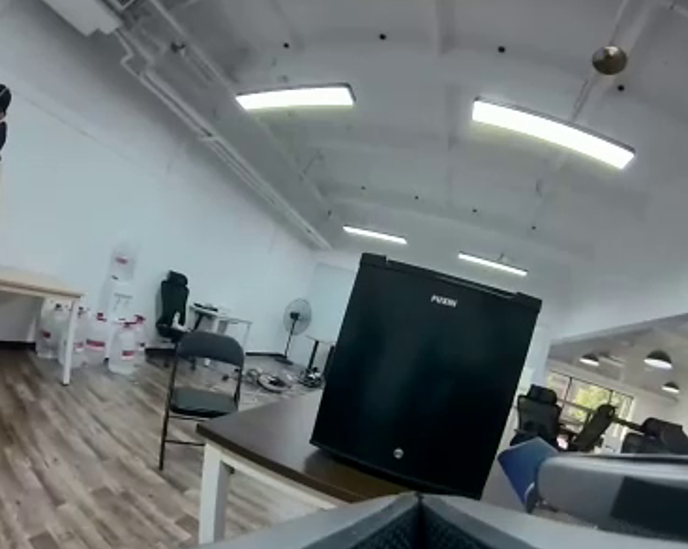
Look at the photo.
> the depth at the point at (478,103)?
1.84 m from the camera.
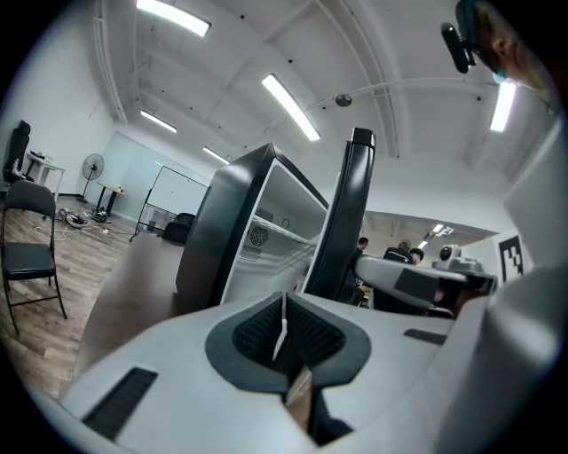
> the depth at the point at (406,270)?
0.08 m from the camera.
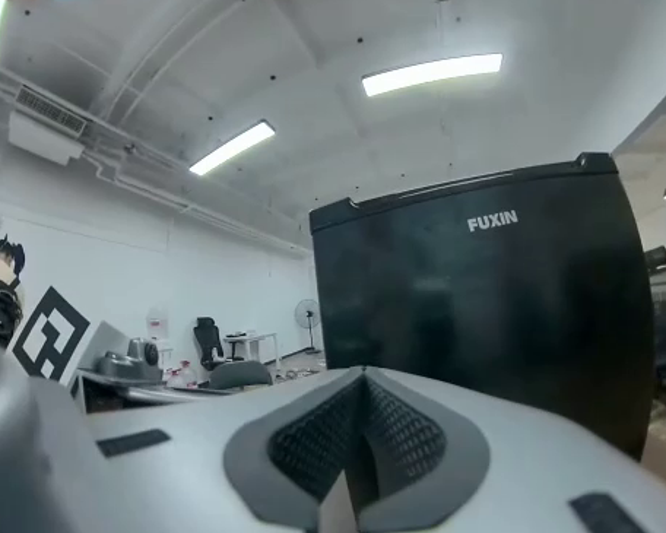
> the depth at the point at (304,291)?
6.39 m from the camera.
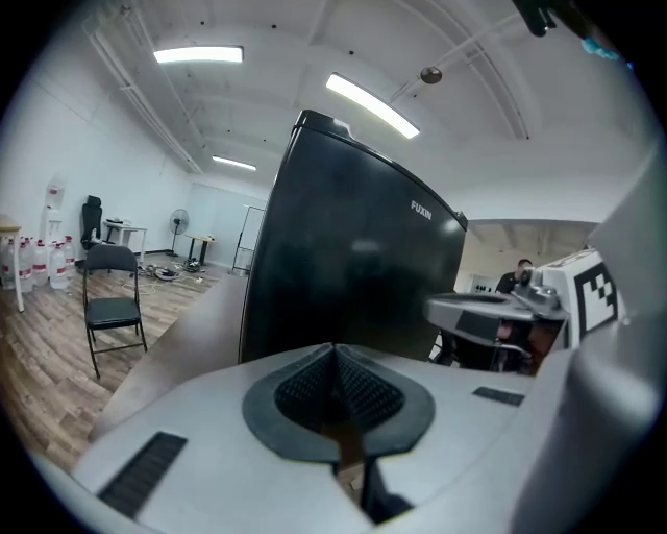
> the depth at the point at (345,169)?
0.17 m from the camera.
